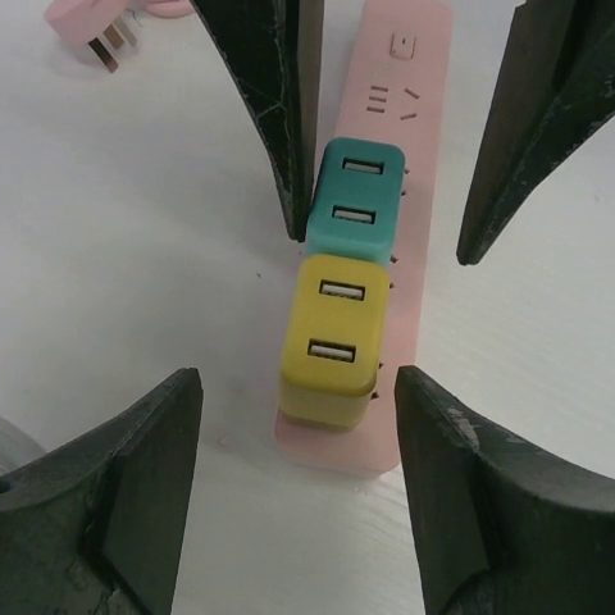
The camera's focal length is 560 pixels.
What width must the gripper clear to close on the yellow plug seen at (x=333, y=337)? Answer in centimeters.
2.4 cm
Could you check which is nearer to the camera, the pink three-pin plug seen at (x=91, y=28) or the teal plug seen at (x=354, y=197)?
The teal plug
